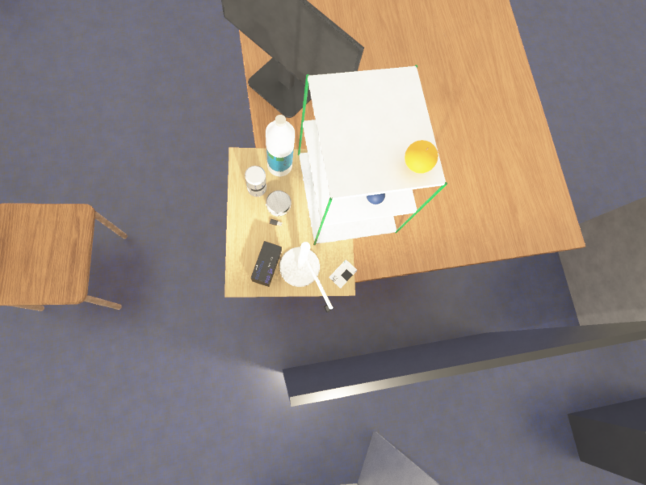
Along the viewing direction, how far away is the monitor at pixel (292,48) in m? Roughly is fine. -> 1.3
Along the viewing direction, how far away is the bottle at pixel (279,146) in m? Roughly is fine. -> 1.3
Along the viewing direction, how far away is the card at pixel (343,273) in m? Roughly is fine. -> 1.4
Along the viewing direction, how far away is the point at (259,44) in m? Roughly is fine. -> 1.5
Along the viewing direction, how far away is the can at pixel (278,203) in m? Roughly is fine. -> 1.4
Along the viewing direction, how far away is the point at (539,432) in m? Roughly is fine. -> 2.3
